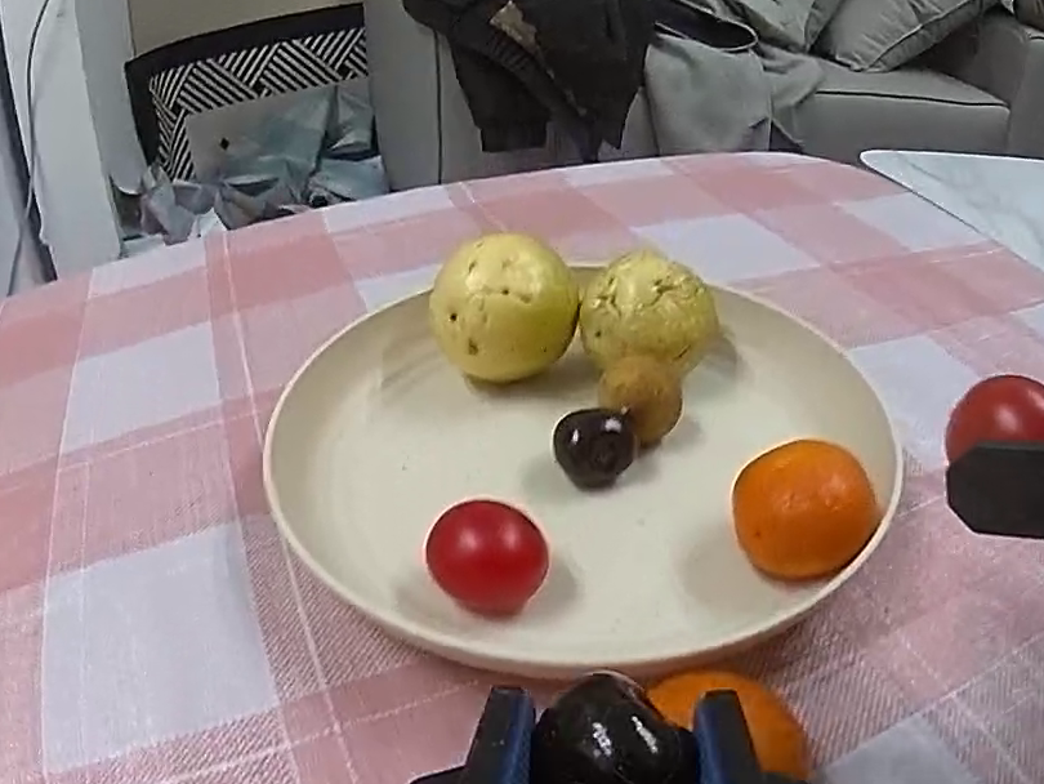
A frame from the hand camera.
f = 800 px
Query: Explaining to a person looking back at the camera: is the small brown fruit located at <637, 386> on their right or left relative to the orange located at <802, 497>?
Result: Right.
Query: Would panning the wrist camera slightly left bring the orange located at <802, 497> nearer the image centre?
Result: No.
